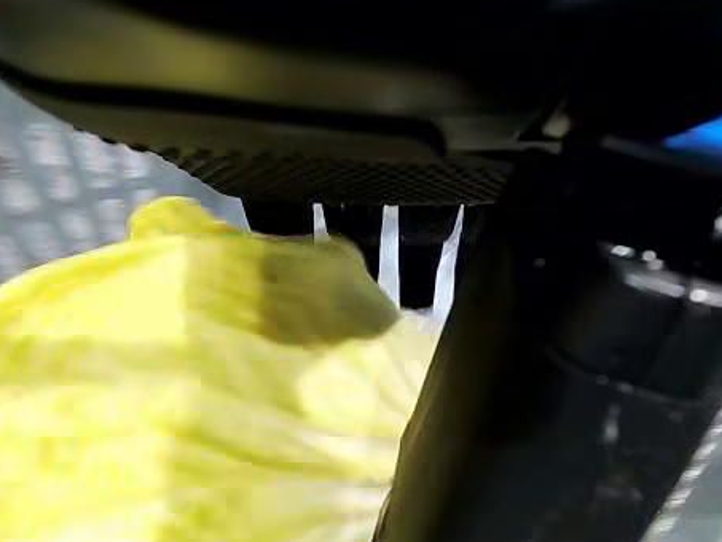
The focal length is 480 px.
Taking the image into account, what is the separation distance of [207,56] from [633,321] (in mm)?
47

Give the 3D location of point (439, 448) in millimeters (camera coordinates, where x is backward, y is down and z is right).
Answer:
(-63, 24, 11)

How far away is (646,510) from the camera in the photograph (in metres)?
0.055

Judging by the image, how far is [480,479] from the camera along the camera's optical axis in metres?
0.058

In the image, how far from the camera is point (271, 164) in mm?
73

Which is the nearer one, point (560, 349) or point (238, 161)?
point (560, 349)

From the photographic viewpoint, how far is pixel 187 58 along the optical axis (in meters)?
0.050

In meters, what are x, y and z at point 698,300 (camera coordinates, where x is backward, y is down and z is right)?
(-0.043, 0.003, 0.032)

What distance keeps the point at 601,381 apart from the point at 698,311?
0.011 meters

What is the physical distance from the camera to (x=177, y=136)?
0.065 m

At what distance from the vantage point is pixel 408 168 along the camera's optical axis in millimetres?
69

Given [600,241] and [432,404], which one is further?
[432,404]

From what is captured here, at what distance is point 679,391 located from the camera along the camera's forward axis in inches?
1.82

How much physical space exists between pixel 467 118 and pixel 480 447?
0.038 meters

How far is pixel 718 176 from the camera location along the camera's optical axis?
0.047m

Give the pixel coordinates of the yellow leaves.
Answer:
[107,483]

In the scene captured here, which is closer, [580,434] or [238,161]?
[580,434]
